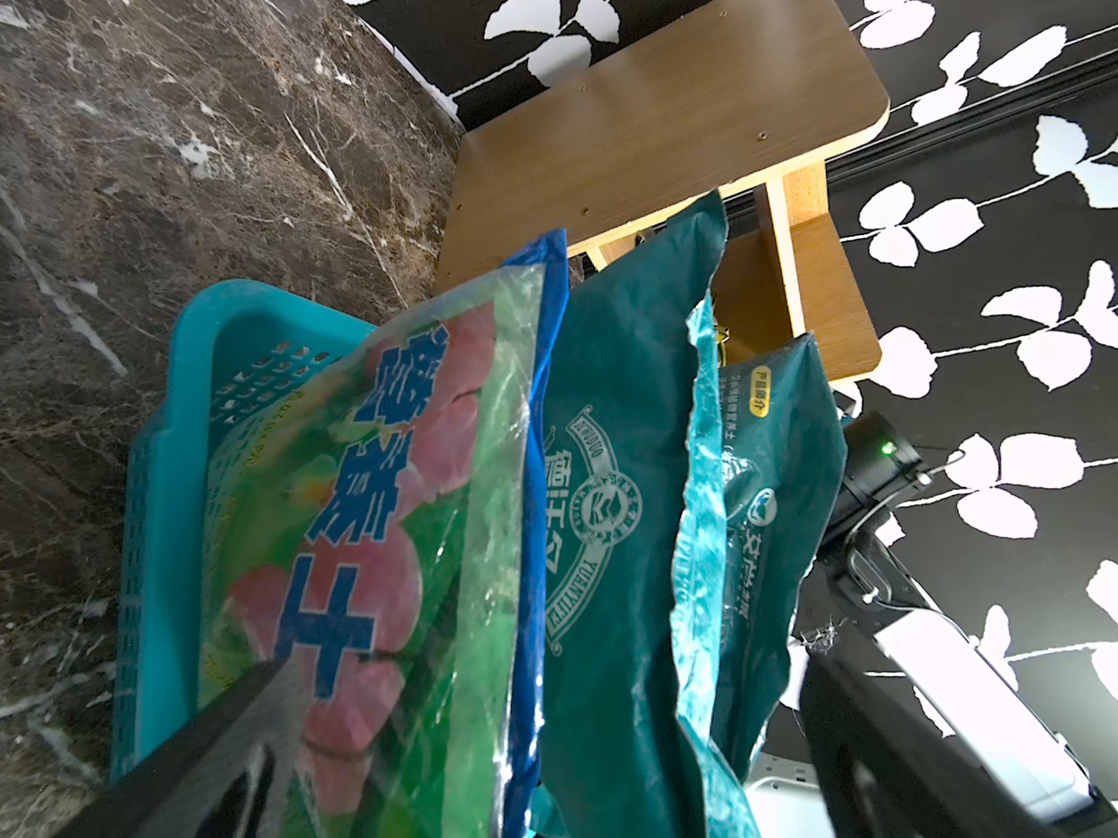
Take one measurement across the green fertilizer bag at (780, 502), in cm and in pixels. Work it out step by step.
True size ≈ 15.0 cm
Opposite edges: (775, 704), (785, 347)
Size in the image = √((785 - 775)² + (704 - 347)²) = 357 px
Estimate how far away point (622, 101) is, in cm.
50.8
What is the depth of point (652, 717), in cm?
13.2
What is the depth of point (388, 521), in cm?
11.7
